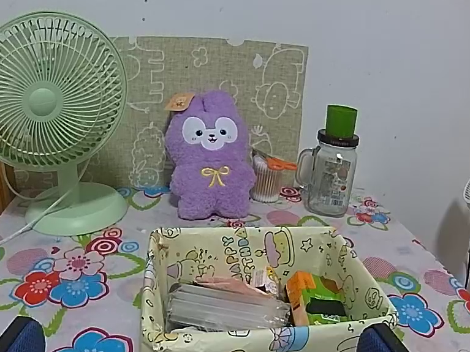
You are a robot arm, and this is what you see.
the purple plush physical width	5 inches
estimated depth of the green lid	22 inches
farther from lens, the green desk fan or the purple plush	The purple plush
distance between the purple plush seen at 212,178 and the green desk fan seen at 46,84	11 inches
